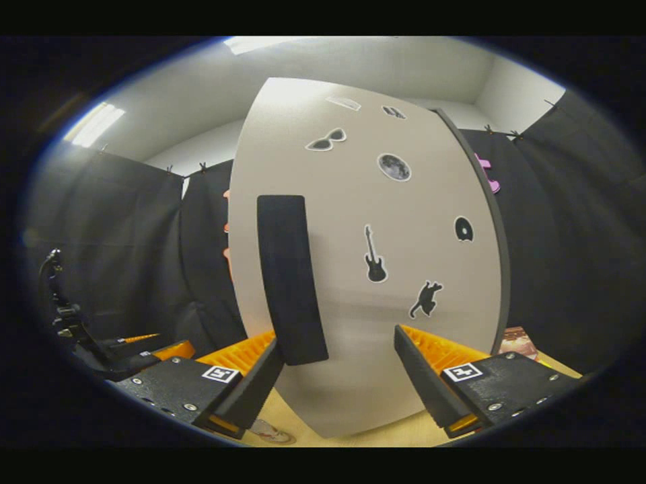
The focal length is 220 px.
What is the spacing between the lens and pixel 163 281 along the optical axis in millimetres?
757

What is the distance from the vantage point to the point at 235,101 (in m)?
1.525

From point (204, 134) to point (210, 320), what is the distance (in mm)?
2145

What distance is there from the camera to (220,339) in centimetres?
88.7

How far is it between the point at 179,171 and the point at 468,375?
96.07 inches

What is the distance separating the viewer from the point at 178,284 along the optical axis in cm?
76.9

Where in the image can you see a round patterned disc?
(272, 433)

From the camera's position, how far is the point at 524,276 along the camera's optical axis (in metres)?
0.590

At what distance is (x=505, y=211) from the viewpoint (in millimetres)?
670

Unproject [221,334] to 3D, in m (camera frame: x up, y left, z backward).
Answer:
(-0.515, 0.518, -0.895)

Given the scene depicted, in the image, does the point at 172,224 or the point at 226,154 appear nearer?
the point at 172,224

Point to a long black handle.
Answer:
(289,279)

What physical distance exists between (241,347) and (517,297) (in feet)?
3.279

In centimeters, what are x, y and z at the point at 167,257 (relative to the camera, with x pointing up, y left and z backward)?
(-7.0, 70.8, -78.1)

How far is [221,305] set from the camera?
0.923 meters

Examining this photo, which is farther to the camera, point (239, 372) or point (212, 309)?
point (212, 309)

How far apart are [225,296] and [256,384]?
39.01 inches

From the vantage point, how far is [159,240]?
0.789 metres

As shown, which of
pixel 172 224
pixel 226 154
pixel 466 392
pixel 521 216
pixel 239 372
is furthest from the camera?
pixel 226 154

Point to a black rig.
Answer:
(70, 330)
